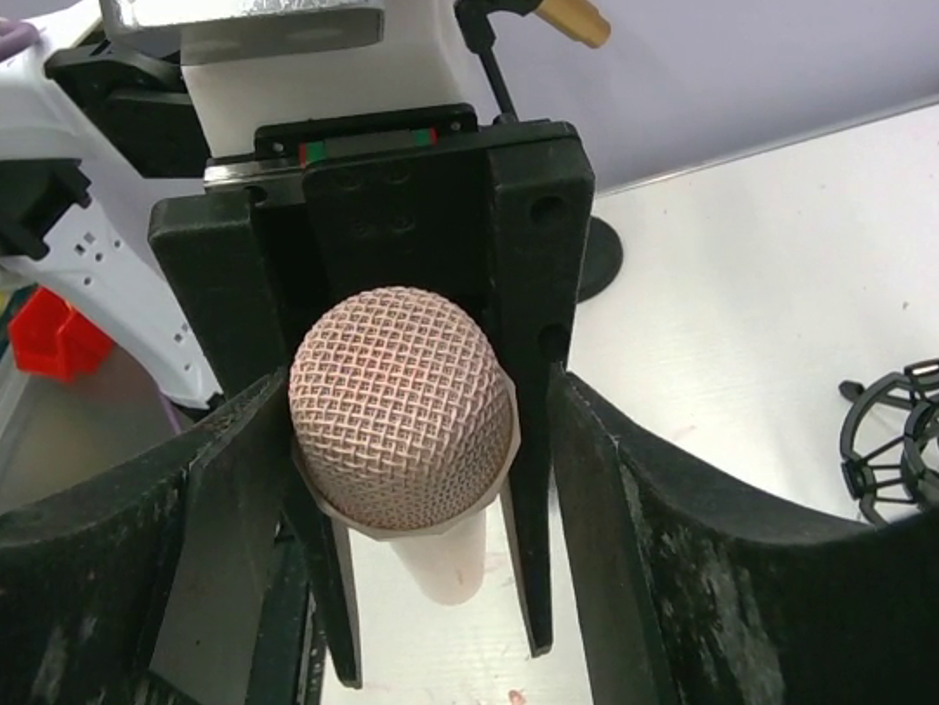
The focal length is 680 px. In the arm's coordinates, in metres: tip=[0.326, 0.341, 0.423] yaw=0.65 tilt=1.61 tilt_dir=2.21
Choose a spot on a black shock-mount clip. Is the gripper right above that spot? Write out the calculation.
Black shock-mount clip: pixel (924, 433)
Where the gripper would land: (421, 385)
Offset right in the picture ≈ 0.160 m
Offset up in the picture ≈ 0.074 m (as if seen from straight overhead; perspective puts the point's pixel below the landing spot)
Picture right, in the arm's axes = (cos(yaw), sin(yaw)) = (cos(0.65), sin(0.65)) = (0.796, 0.605)
Picture up, in the arm's axes = (-sin(yaw), cos(yaw)) = (-0.605, 0.796)
Move = offset right × picture right + offset up × picture up = 0.160 × (0.796, 0.605) + 0.074 × (-0.605, 0.796) = (0.083, 0.156) m
New position = tip + move = (0.326, 0.341) + (0.083, 0.156) = (0.409, 0.497) m
Length of the move = √(0.083² + 0.156²) = 0.177 m
Lined up (within 0.02 m)? 0.177 ≥ 0.02, so no
